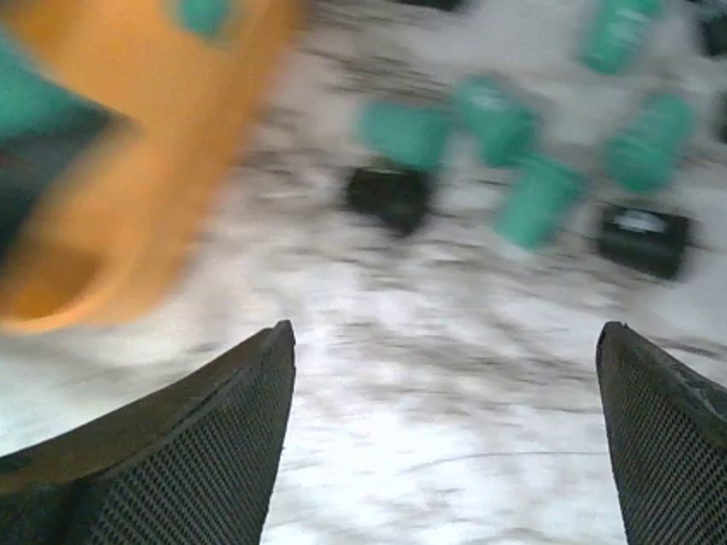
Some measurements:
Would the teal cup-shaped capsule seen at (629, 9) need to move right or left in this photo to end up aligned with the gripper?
left
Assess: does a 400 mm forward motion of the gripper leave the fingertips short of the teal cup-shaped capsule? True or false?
false
